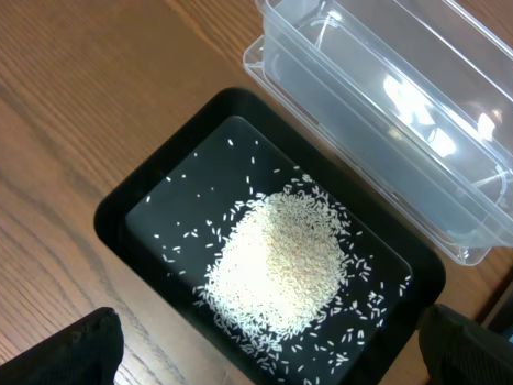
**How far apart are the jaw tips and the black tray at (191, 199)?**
about 10.3 in

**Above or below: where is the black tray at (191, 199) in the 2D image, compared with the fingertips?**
above

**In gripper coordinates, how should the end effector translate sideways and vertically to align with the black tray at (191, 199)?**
left by 2.9 in, down by 3.1 in

